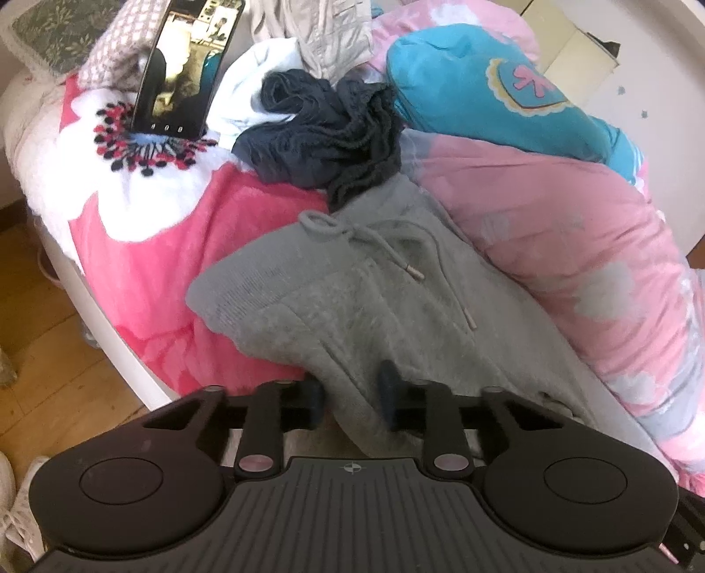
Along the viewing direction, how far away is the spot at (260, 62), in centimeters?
Approximately 27.5cm

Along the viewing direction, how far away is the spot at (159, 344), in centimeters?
Approximately 20.2cm

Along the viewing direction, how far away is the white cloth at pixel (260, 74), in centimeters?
Approximately 26.8cm

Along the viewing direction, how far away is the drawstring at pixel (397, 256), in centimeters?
Approximately 25.7cm

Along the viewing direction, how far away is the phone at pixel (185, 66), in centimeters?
Approximately 23.8cm

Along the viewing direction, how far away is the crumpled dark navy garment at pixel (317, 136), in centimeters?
Approximately 28.1cm

